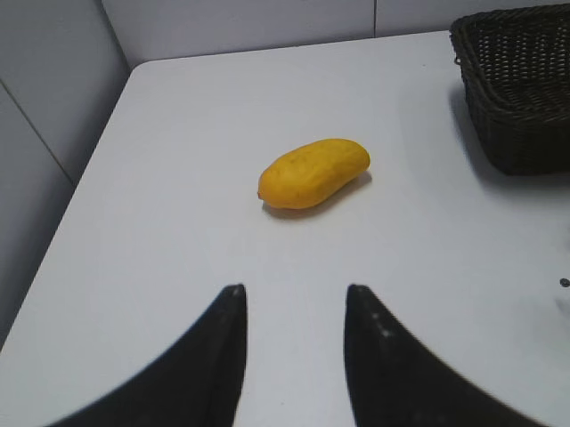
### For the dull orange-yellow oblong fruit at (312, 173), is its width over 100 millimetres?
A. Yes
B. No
B

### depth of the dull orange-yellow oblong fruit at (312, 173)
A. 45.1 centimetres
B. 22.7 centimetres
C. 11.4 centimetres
A

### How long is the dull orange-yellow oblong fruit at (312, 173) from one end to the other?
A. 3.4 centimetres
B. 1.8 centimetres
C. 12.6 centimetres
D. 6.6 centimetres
C

